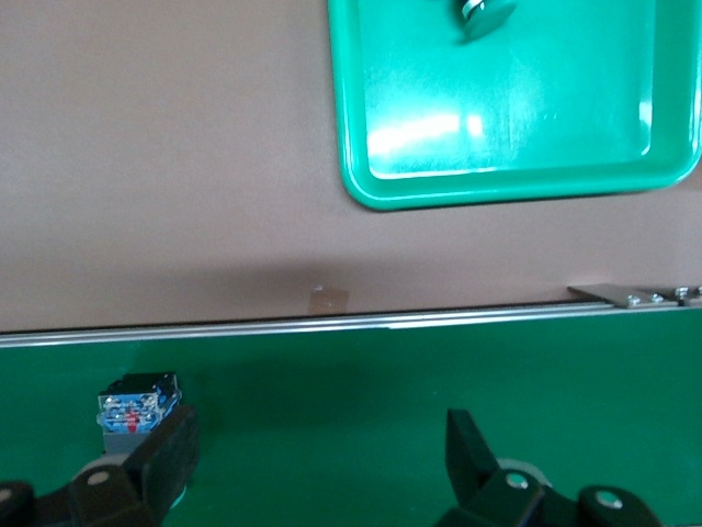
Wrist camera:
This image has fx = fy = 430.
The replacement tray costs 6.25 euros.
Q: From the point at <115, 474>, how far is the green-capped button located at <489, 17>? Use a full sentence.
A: The straight-line distance between the point at <115, 474> and the green-capped button located at <489, 17> is 318 mm.
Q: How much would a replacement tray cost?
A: 6.25 euros
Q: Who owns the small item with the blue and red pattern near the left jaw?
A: I can't tell who owns it from a photo.
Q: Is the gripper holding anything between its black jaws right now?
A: No, its jaws are spread apart with nothing held between them.
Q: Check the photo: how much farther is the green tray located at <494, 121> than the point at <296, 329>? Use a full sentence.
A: From the camera, the green tray located at <494, 121> is more distant than the point at <296, 329> by 51 mm.
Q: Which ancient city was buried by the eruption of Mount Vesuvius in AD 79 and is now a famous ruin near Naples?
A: Pompeii
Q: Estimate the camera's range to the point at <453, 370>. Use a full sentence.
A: Relative to the camera, the point at <453, 370> sits at a depth of 264 mm.
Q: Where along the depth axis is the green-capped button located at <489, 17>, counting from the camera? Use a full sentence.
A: Looking through the camera, the green-capped button located at <489, 17> is about 281 mm away.
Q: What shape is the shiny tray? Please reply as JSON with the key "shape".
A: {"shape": "rectangle with rounded corners"}
